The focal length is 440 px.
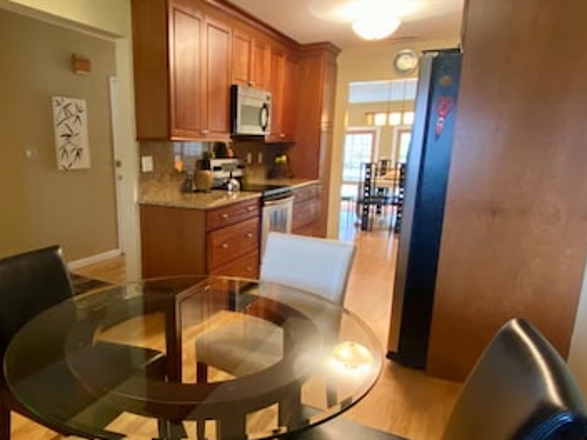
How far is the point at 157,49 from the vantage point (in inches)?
113

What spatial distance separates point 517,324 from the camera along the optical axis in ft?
3.95

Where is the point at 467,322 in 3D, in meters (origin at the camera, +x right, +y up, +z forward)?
(0.87, -0.55, 2.53)

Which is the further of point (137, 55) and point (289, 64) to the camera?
point (289, 64)

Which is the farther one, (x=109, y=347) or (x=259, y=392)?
(x=109, y=347)

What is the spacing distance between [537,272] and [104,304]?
2051 mm

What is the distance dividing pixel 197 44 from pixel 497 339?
282 centimetres

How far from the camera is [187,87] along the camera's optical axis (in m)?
3.17

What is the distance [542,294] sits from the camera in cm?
240

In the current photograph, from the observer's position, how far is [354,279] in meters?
4.37

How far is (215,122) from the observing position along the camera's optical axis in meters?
3.64

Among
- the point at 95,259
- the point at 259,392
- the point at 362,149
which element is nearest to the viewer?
the point at 259,392

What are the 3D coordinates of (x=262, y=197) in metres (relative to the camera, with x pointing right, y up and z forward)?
(-0.31, 0.19, 3.87)

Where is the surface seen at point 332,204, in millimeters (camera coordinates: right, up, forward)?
(439, 196, 6096)

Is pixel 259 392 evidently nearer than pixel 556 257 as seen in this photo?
Yes

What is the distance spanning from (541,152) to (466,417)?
5.04ft

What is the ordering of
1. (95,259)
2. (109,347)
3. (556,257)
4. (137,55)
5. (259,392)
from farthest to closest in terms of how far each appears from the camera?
(95,259) → (137,55) → (556,257) → (109,347) → (259,392)

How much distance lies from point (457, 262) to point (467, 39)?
1.09 metres

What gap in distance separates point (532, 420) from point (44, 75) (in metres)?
4.30

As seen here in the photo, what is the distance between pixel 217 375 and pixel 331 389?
575mm

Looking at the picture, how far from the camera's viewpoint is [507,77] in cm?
231

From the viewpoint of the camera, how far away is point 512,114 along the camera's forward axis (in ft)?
7.63

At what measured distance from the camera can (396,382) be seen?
2551mm
